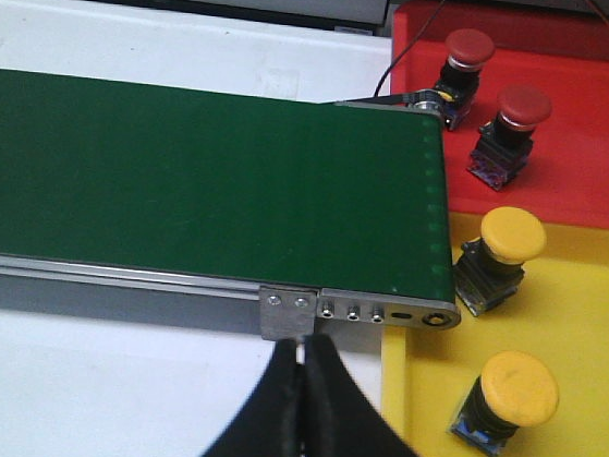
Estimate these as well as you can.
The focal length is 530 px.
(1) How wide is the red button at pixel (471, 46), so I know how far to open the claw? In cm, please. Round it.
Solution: The physical width of the red button at pixel (471, 46) comes out to 4 cm.
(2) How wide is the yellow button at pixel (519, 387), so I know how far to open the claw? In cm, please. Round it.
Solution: The physical width of the yellow button at pixel (519, 387) comes out to 4 cm.
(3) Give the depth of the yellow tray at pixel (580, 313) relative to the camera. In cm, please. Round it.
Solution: The distance between the lens and the yellow tray at pixel (580, 313) is 37 cm.
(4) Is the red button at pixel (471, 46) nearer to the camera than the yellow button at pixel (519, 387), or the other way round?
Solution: Out of the yellow button at pixel (519, 387) and the red button at pixel (471, 46), closest to the camera is the yellow button.
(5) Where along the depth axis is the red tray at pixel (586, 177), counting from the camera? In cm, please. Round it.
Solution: The z-distance from the camera to the red tray at pixel (586, 177) is 44 cm.
